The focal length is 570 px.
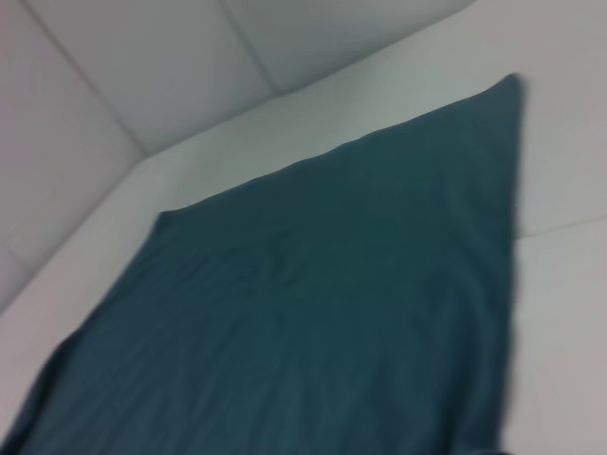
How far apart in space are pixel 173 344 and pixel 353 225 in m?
0.20

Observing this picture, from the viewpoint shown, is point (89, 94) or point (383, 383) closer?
point (383, 383)

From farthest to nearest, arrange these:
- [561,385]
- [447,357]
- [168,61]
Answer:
[168,61] → [447,357] → [561,385]

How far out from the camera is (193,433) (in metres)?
0.41

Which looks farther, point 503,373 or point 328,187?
point 328,187

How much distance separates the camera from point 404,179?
531mm

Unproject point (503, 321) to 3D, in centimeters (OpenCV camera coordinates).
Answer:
(11.1, 5.3, 33.1)

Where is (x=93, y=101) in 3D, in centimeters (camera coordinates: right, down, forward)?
(-42.3, -25.2, 113.9)

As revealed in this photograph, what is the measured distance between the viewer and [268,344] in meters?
0.44

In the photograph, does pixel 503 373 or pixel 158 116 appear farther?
pixel 158 116

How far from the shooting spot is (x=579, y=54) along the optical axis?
1.781ft

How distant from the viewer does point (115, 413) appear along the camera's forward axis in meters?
0.49

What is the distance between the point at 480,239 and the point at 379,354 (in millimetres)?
111

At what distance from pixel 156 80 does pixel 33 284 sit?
1.401 ft

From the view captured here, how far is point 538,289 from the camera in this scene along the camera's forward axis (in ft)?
1.11

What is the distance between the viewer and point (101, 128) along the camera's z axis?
1149mm

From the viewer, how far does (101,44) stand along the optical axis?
105.5 cm

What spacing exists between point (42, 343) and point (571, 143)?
0.63m

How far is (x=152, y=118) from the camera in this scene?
3.780 feet

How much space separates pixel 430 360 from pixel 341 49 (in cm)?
69.9

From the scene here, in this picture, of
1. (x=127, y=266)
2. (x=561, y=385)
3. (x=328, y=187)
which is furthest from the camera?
(x=127, y=266)

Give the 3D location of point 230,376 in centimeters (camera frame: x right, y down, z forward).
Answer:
(-5.9, 11.2, 43.8)

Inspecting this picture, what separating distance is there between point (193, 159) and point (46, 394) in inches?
20.47
